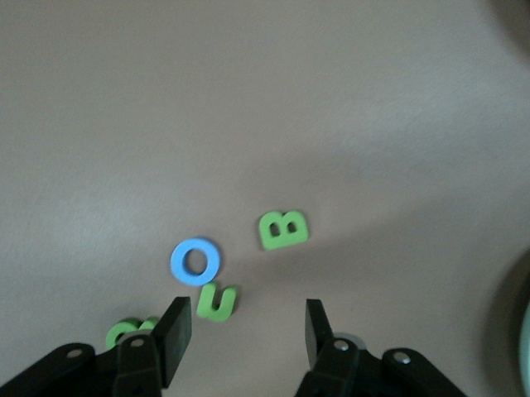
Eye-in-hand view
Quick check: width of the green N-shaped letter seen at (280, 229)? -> Approximately 3.2 cm.
